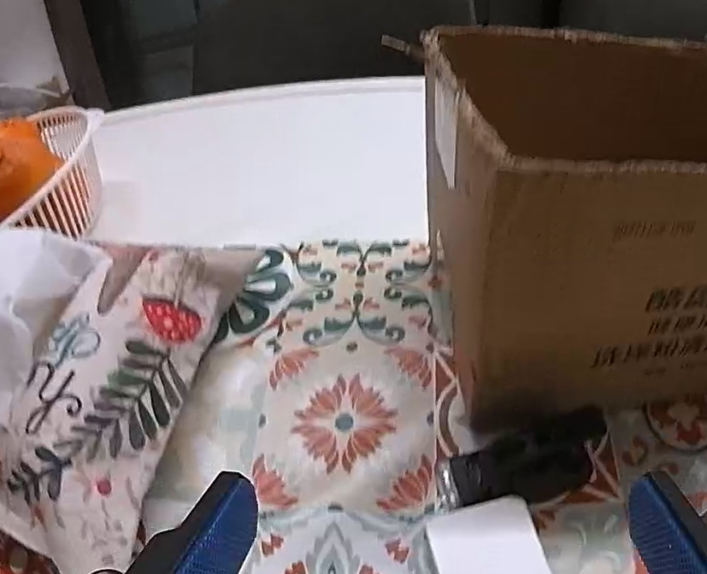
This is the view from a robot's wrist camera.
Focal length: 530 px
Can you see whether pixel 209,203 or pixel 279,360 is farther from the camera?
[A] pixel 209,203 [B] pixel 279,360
[A] pixel 209,203
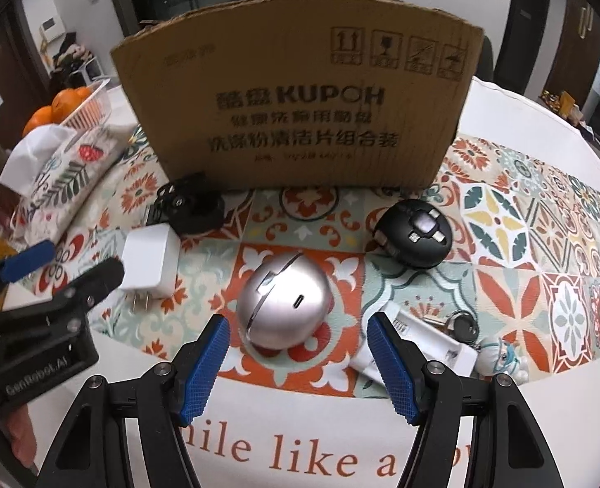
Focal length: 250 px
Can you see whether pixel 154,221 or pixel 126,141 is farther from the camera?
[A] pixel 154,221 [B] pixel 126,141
[B] pixel 126,141
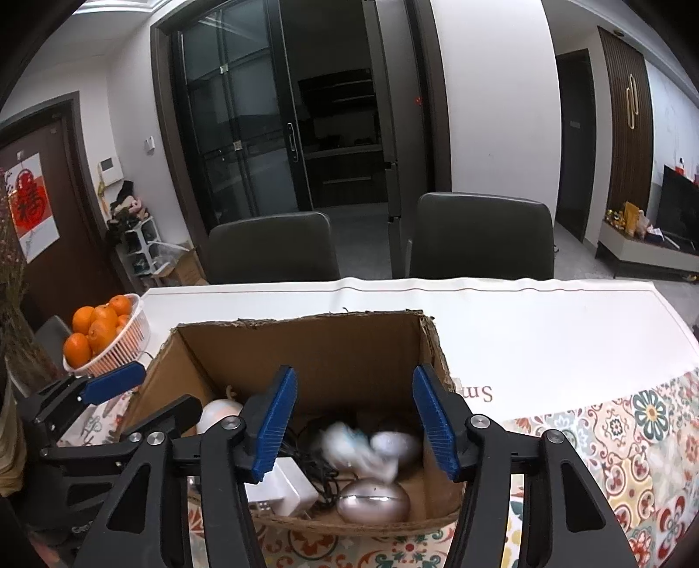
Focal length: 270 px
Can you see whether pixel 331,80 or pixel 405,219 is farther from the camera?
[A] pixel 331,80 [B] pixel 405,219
[A] pixel 331,80
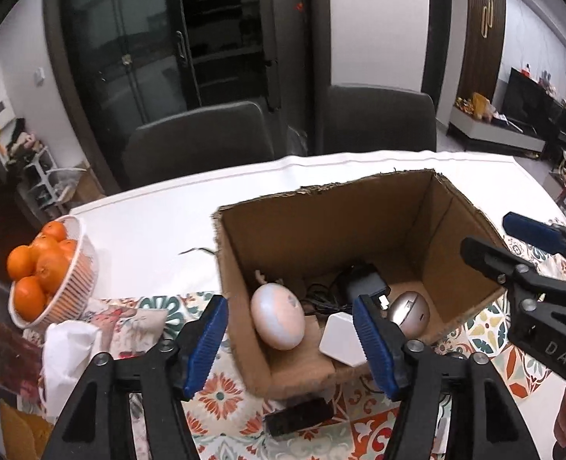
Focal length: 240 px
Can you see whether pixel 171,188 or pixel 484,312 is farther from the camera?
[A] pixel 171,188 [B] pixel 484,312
[A] pixel 171,188
